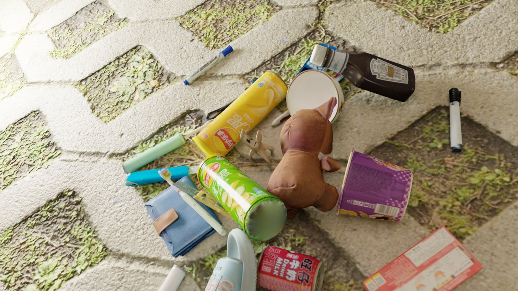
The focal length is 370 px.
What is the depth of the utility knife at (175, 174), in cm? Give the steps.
Edges: (126, 180), (197, 169)
True size across the line of sight ~ 14.8 cm
Size in pixels = sqrt((197 - 126)**2 + (180 - 169)**2) = 72 px
Distance from the camera = focal length * true size / size in pixels = 370 * 14.8 / 72 = 76.1 cm
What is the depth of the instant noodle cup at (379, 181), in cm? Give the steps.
Edges: (343, 181), (409, 197)
True size across the line of sight ~ 10.9 cm
Size in pixels = sqrt((409 - 343)**2 + (197 - 181)**2) = 68 px
Distance from the camera = focal length * true size / size in pixels = 370 * 10.9 / 68 = 59.3 cm
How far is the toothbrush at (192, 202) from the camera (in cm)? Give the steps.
Edges: (161, 169), (225, 234)
True size across the line of sight ~ 16.9 cm
Size in pixels = sqrt((225 - 161)**2 + (234 - 169)**2) = 91 px
Distance from the camera = focal length * true size / size in pixels = 370 * 16.9 / 91 = 68.7 cm
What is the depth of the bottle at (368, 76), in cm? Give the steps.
Edges: (311, 53), (415, 88)
True size across the line of sight ~ 20.4 cm
Size in pixels = sqrt((415 - 311)**2 + (88 - 53)**2) = 110 px
Distance from the camera = focal length * true size / size in pixels = 370 * 20.4 / 110 = 68.6 cm
